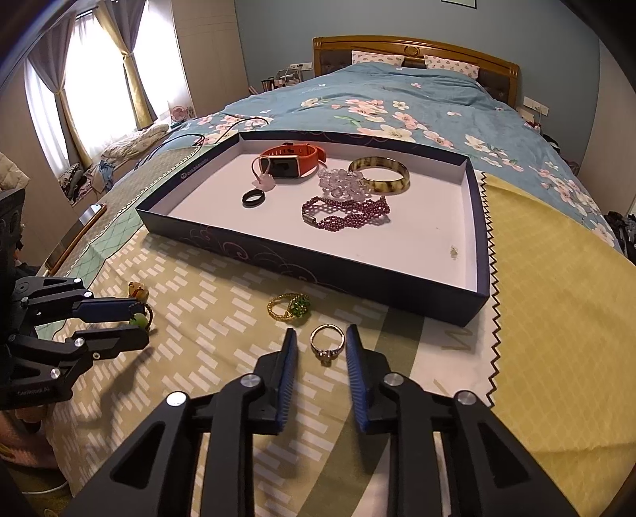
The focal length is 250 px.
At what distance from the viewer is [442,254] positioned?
16.1cm

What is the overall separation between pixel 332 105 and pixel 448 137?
0.351 m

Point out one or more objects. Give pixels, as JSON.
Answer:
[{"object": "silver ring", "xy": [327, 343]}]

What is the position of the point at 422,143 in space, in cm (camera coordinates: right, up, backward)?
(22.8, 29.3, -45.0)

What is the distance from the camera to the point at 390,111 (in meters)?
0.607

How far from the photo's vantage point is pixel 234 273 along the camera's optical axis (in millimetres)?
167

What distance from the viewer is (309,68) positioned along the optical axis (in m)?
1.775

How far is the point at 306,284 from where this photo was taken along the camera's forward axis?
6.11 inches

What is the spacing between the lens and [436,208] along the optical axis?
0.194 m

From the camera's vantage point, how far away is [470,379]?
105 mm

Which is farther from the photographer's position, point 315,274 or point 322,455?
point 315,274

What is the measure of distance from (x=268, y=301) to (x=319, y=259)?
0.044 meters

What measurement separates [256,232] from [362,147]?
0.517 feet

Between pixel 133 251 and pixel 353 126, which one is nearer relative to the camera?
pixel 133 251

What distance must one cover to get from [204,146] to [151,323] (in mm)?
344

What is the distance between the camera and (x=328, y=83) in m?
1.160

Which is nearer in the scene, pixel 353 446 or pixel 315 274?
pixel 353 446

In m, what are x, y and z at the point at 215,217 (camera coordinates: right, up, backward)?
(-0.098, 0.054, -0.211)
